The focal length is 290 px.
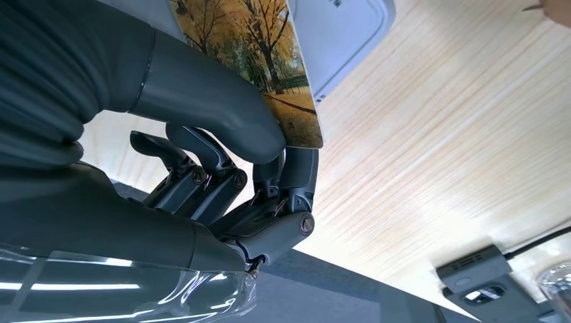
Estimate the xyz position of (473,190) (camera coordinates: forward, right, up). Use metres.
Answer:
(0.262, 0.173, -0.023)

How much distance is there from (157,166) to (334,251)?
19.1cm

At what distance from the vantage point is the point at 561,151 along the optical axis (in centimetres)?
24.0

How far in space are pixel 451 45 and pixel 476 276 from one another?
0.917 feet

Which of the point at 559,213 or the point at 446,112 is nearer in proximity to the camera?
the point at 446,112

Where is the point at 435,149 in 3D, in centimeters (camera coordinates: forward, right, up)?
(23.0, 12.0, 1.3)

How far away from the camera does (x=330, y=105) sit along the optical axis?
0.200 meters

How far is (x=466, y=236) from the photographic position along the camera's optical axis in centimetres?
30.5

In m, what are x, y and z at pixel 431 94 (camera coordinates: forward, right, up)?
(0.199, 0.101, 0.049)

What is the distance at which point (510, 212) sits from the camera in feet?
0.939

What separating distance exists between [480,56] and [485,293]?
0.317 meters

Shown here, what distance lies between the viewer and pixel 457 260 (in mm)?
331

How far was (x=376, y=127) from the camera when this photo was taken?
214 millimetres

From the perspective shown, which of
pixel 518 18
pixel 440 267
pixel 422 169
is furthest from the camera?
pixel 440 267

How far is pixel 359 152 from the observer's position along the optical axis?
227 millimetres

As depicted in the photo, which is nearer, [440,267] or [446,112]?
[446,112]

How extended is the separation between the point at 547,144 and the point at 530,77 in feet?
0.244

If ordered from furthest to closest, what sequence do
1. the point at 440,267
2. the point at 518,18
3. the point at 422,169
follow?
1. the point at 440,267
2. the point at 422,169
3. the point at 518,18

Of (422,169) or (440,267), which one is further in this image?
(440,267)

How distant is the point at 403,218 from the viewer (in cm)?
27.9

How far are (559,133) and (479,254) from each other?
155mm

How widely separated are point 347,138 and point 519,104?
127mm

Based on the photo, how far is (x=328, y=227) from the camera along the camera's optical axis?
0.915 ft
